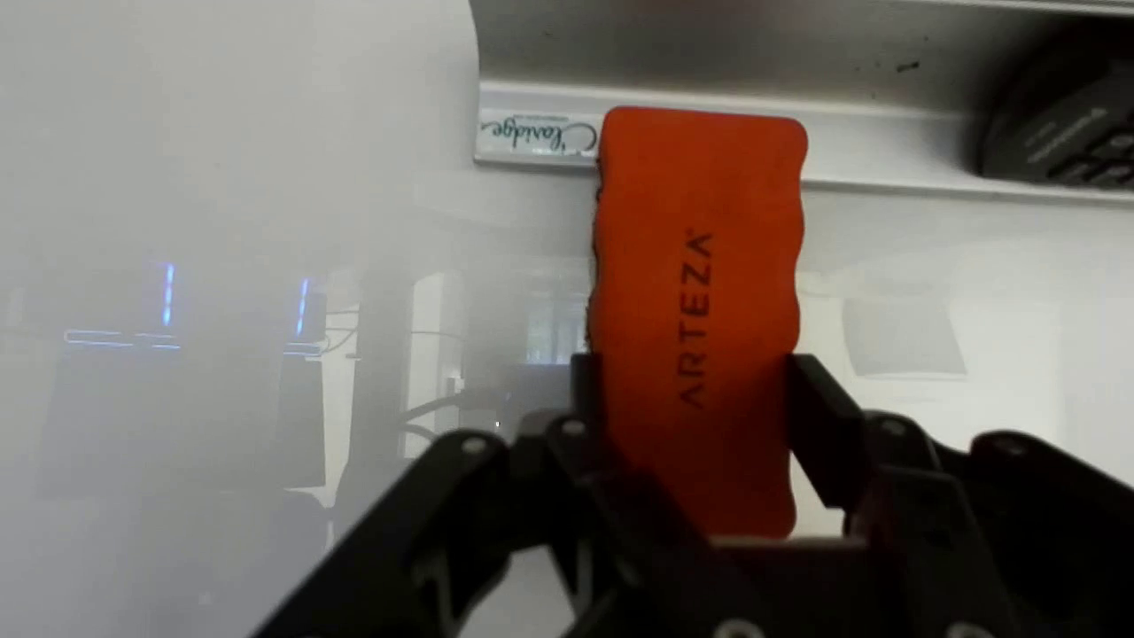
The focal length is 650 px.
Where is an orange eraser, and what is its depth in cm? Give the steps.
Location: (700, 302)
Edges: (588, 319), (799, 325)
Size in the image = sqrt((799 - 588)**2 + (325 - 319)**2) = 211 px
Actual size ~ 5.3 cm
Depth = focal length * actual size / size in the image = 650 * 5.3 / 211 = 16.3 cm
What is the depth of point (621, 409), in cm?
16.1
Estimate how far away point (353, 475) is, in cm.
21.0
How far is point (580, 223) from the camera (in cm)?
21.3
